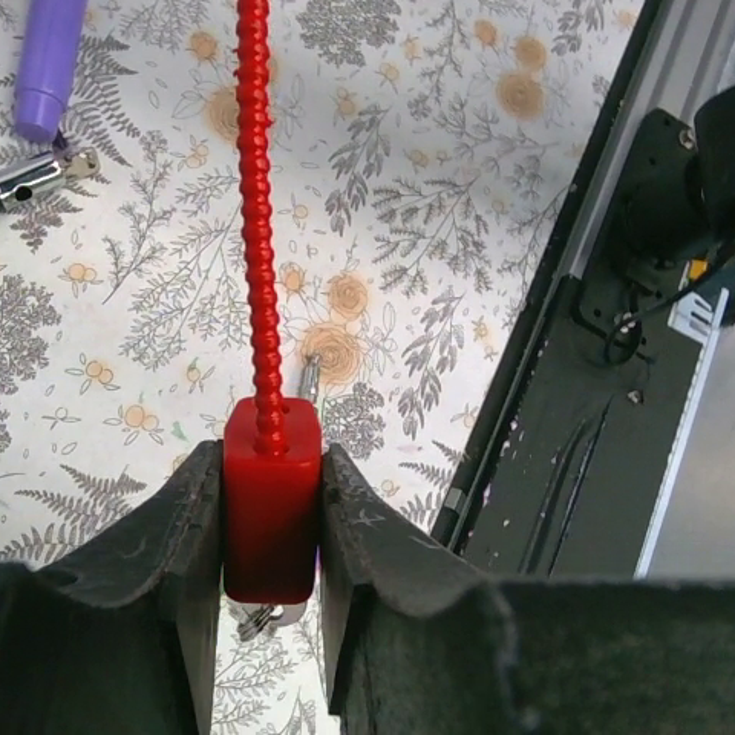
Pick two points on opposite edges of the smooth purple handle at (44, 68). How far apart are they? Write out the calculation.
Actual size ≈ 3.0 cm
Edges: (21, 65), (74, 73)
Size in pixels = √((74 - 21)² + (73 - 65)²) = 54 px
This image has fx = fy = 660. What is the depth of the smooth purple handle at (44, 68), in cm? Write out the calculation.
Distance = focal length · actual size / size in pixels = 660 · 3.0 / 54 = 36.7 cm
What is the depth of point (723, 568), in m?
0.46
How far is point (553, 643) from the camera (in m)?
0.03
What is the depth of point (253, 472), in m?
0.12
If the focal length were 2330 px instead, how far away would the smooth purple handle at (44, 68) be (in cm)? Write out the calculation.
Distance = focal length · actual size / size in pixels = 2330 · 3.0 / 54 = 129.4 cm
